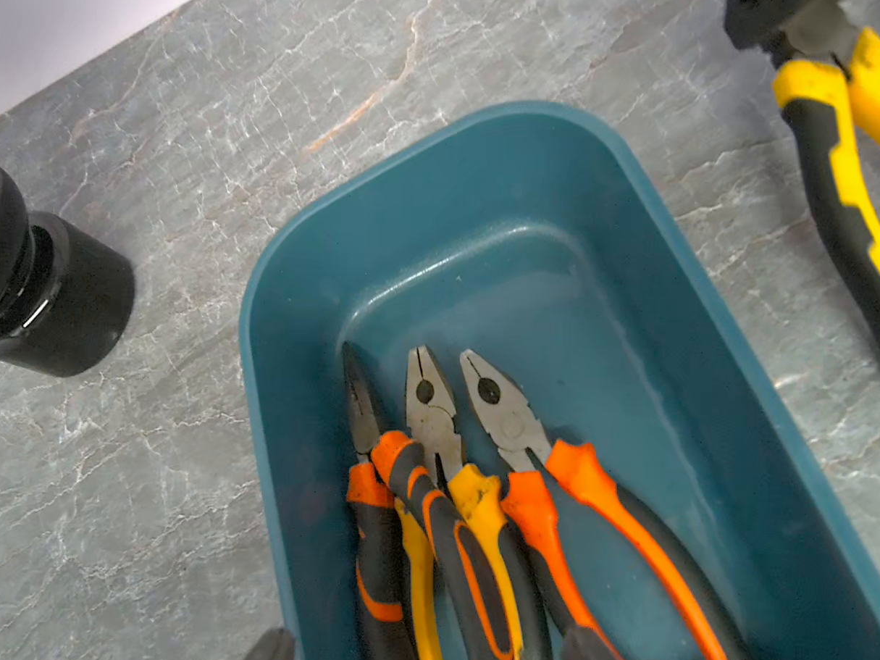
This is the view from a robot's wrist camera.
To push the yellow-and-black pliers at [842, 88] away from the gripper, which side of it should your hand go on, left or right, as seen from the camera?
left
Were the orange pliers at [509, 420] swapped with the yellow-and-black pliers at [842, 88], would the orange pliers at [509, 420] move toward the left side of the frame?
no
